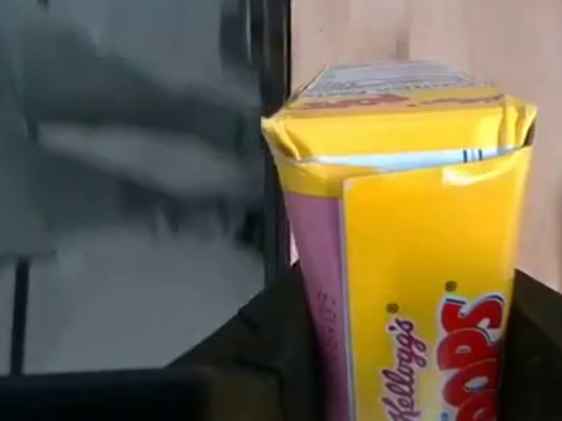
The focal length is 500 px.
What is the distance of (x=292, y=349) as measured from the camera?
6.6 cm

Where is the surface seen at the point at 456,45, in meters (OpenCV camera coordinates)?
(0.117, -0.111, 0.317)

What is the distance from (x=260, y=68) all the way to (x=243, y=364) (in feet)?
1.176

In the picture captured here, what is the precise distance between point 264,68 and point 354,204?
1.132ft

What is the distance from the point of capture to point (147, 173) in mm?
457

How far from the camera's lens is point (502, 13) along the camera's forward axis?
302 mm

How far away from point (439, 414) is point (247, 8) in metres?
0.389

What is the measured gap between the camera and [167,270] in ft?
1.428

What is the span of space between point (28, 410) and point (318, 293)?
0.044m

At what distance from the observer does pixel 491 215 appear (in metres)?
0.066

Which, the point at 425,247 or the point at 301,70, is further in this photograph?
the point at 301,70

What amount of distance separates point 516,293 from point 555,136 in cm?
24.6

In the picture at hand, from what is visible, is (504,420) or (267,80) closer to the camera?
(504,420)

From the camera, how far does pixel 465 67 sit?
31.3 centimetres

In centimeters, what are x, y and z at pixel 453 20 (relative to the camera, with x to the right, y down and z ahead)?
(11.6, -12.8, 32.0)

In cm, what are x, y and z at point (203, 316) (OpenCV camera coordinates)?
(-5.9, 8.3, 41.2)

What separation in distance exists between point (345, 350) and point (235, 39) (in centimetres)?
37.6

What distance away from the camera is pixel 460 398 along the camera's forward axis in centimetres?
7.7

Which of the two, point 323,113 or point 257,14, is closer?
point 323,113

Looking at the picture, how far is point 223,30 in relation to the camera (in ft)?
1.384

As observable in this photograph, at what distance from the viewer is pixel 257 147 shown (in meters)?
0.395

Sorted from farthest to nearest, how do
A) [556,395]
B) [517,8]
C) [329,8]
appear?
[329,8], [517,8], [556,395]

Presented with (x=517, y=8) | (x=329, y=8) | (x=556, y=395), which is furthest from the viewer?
(x=329, y=8)
